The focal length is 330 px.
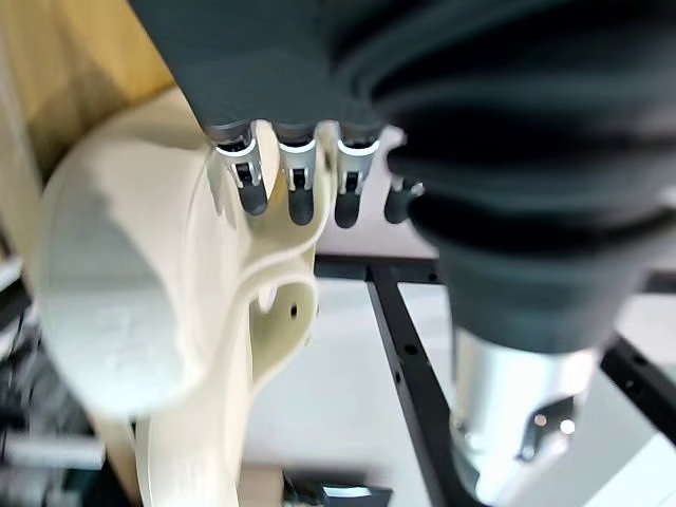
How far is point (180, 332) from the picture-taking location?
9.4cm

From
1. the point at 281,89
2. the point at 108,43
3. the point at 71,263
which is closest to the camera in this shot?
the point at 281,89

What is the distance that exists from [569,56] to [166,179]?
99mm

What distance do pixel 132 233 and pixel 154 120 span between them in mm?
42

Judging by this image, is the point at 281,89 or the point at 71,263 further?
the point at 71,263

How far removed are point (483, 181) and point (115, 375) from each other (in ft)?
0.345

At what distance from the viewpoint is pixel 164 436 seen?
0.339 feet

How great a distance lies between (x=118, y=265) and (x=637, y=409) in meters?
0.300

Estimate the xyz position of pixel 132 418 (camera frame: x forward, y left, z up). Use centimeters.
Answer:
(10.1, 6.6, -4.4)

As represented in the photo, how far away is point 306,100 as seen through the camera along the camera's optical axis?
68mm

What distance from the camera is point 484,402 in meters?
0.080

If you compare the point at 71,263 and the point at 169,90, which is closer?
the point at 71,263

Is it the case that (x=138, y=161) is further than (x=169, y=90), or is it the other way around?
(x=169, y=90)

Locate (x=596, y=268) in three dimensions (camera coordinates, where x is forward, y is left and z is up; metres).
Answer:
(0.048, -0.036, 0.001)

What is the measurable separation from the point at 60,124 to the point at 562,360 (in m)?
0.147

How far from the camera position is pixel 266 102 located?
6.9 centimetres

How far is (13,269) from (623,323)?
621 mm

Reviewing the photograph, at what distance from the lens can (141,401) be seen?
3.82 inches

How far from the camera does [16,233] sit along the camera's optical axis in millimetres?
97

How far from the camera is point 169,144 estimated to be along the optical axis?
0.103 meters

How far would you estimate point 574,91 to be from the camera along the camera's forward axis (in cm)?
3.8

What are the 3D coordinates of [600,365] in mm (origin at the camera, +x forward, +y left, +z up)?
(252, -191, -69)

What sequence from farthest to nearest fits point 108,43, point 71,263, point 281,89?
1. point 108,43
2. point 71,263
3. point 281,89
